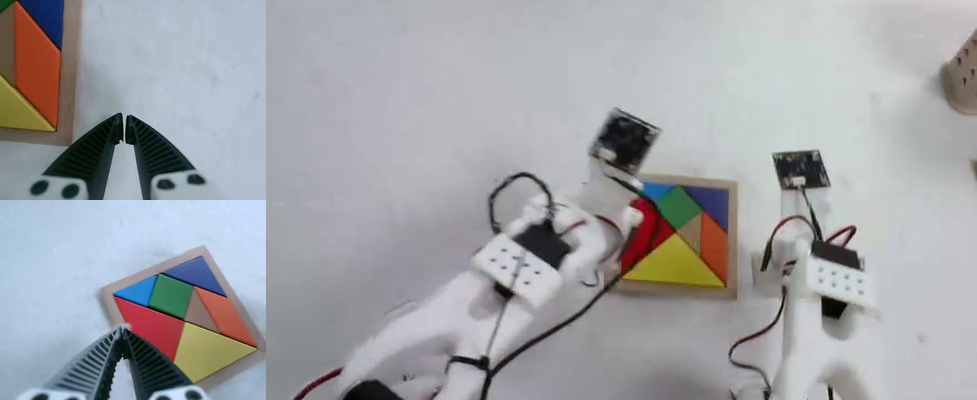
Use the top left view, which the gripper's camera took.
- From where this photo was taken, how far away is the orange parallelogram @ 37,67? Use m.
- 0.116 meters
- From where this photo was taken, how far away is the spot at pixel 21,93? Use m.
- 0.119 meters
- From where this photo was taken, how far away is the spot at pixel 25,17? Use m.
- 0.109 meters
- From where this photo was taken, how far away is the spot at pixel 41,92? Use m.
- 0.120 meters
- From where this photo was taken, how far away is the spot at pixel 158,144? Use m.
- 0.100 meters
